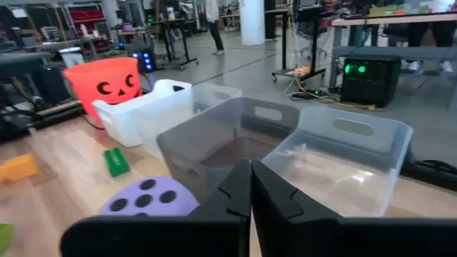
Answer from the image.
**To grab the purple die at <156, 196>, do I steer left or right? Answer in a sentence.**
To center on the purple die at <156, 196>, the arm must translate left.

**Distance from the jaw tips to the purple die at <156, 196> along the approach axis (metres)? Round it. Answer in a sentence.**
Along the tool axis, the purple die at <156, 196> sits beyond the tool tip by 0.09 metres.

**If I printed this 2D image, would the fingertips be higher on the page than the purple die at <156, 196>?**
Yes.

